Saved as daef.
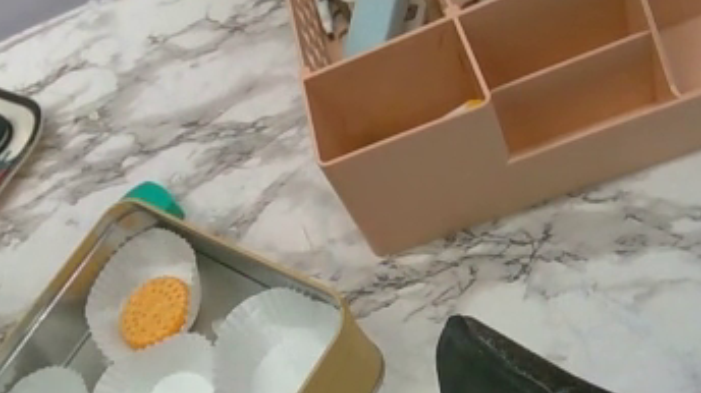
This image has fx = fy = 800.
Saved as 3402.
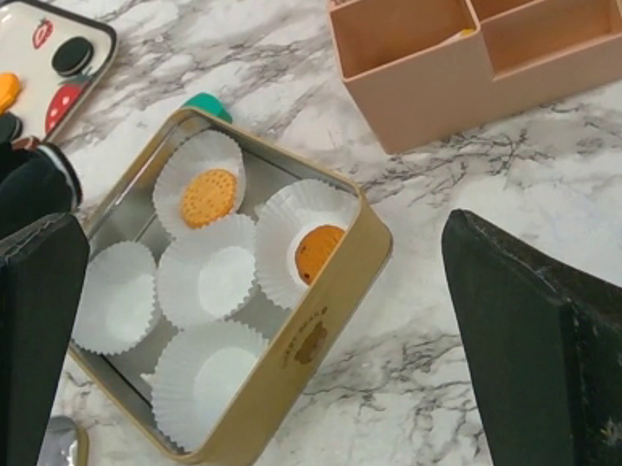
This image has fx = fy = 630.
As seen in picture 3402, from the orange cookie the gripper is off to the right.
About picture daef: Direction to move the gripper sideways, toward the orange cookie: left.
